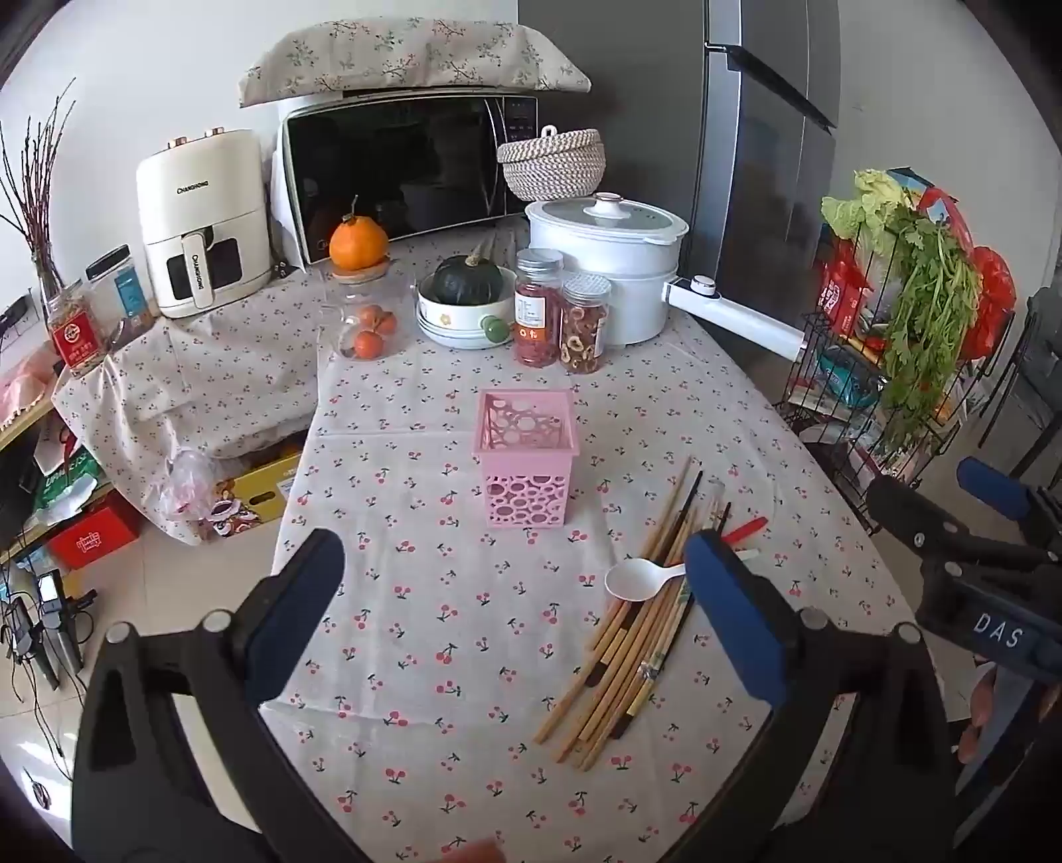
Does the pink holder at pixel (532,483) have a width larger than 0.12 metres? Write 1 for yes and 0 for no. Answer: 0
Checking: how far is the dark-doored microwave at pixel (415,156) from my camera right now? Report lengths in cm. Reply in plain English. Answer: The dark-doored microwave at pixel (415,156) has a depth from the camera of 54.9 centimetres.
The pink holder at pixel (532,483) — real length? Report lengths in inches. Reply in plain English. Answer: The span of the pink holder at pixel (532,483) along its longest direction is 4.6 inches.
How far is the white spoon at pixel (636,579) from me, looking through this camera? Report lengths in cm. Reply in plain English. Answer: In camera coordinates, the white spoon at pixel (636,579) has a depth of 29.4 centimetres.
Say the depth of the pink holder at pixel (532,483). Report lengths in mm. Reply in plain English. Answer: Looking through the camera, the pink holder at pixel (532,483) is about 318 millimetres away.
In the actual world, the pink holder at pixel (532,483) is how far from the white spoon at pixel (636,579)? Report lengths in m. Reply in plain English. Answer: The segment joining the pink holder at pixel (532,483) and the white spoon at pixel (636,579) has a length of 0.114 metres.
